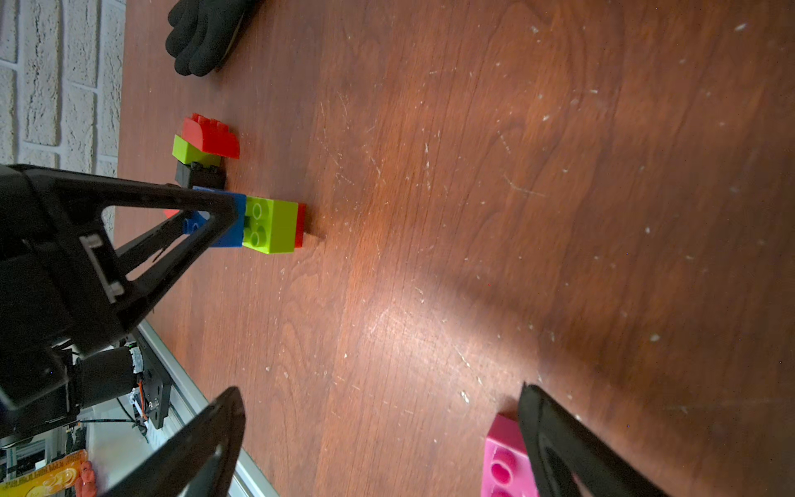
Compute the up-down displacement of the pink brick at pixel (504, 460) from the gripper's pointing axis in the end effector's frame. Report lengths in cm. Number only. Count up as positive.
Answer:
-2.9
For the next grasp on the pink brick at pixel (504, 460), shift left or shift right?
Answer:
right
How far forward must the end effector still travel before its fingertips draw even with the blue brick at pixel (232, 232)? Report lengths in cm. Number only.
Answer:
9.9
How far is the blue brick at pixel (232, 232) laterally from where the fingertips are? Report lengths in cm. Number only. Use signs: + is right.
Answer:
-9.8
